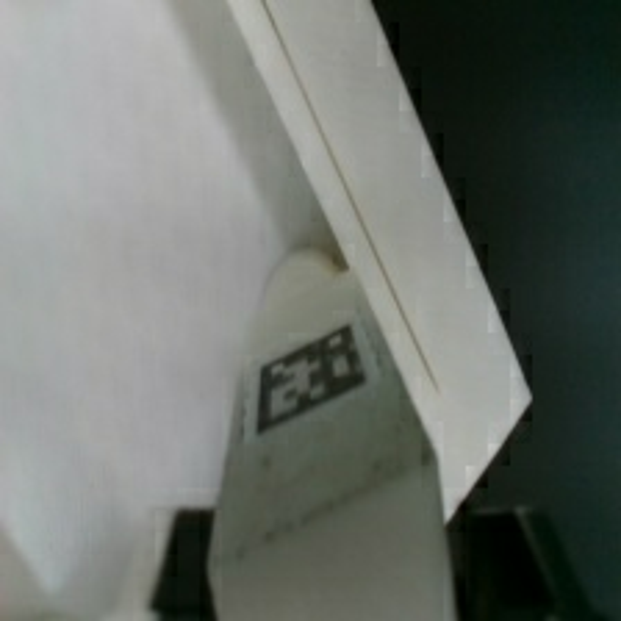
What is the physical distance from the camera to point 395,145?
0.115 meters

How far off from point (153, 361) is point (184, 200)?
32mm

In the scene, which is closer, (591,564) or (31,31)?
(31,31)

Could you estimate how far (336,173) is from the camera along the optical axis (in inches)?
4.50

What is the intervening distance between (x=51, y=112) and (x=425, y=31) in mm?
115

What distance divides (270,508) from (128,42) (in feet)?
0.334

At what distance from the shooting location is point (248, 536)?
6.2 cm

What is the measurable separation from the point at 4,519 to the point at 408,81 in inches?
6.23

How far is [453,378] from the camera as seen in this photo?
0.412 feet

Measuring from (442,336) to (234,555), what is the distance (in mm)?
80

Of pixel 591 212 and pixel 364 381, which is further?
pixel 591 212

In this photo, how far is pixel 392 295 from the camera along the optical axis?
0.395 ft

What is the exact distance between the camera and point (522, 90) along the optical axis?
5.69 inches

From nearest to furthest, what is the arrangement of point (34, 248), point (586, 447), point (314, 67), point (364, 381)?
point (364, 381), point (314, 67), point (34, 248), point (586, 447)

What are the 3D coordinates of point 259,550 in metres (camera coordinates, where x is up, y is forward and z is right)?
(-0.019, 0.061, -0.008)

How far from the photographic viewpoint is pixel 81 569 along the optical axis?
0.153 meters

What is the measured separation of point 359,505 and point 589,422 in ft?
0.463

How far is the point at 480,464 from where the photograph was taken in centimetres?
13.0

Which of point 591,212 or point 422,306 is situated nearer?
point 422,306

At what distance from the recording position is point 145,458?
14.9cm

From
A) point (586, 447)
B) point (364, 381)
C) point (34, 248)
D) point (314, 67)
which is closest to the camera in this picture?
point (364, 381)

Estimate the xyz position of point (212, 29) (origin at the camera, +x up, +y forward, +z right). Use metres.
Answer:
(0.047, 0.132, -0.031)

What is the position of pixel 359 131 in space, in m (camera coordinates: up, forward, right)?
(0.025, 0.113, 0.011)
